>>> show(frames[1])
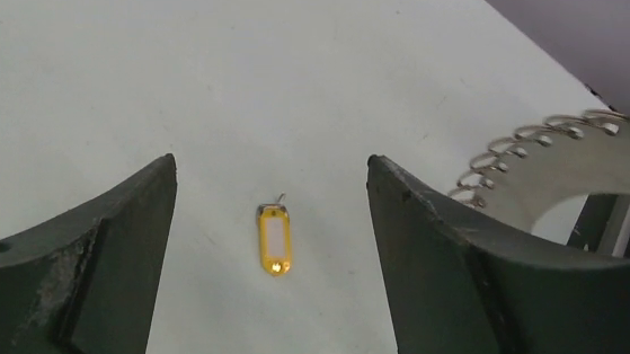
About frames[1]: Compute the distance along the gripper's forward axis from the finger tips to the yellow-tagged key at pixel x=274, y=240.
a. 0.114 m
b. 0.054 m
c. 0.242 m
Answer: b.
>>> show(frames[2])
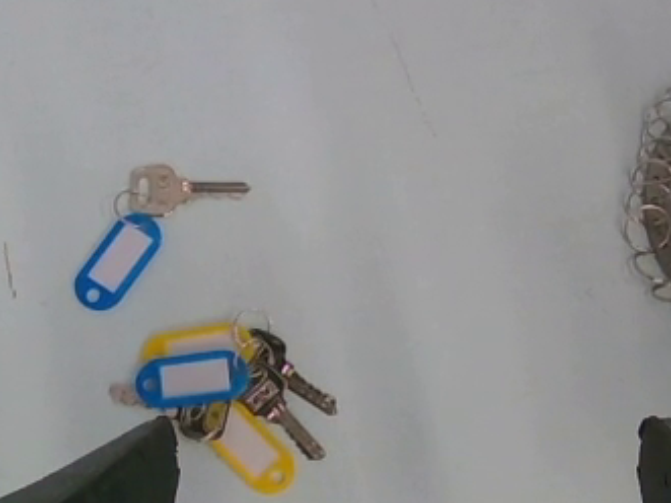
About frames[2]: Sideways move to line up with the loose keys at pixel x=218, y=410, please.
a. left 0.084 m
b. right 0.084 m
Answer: a.
